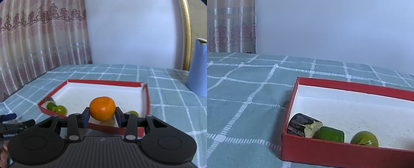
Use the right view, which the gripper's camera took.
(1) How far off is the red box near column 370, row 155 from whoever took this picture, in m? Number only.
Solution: 0.209
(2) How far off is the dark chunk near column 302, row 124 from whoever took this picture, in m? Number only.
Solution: 0.231
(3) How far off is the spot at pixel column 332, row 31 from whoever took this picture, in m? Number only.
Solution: 1.196
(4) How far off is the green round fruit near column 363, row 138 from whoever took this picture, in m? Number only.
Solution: 0.220
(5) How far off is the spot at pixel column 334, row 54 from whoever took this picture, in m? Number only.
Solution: 1.228
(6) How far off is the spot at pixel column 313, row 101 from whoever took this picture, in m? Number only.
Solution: 0.368
